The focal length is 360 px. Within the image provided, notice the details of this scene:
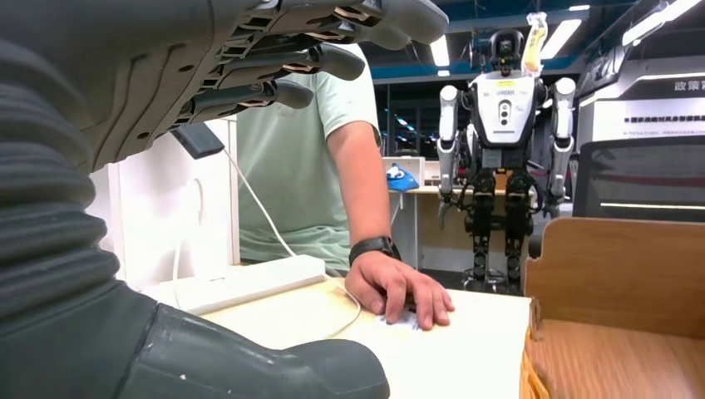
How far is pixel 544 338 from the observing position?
0.19m

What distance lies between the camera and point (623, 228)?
0.613 feet

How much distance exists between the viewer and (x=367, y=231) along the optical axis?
503mm

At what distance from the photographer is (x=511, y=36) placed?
1.80 meters

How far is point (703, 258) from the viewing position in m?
0.18
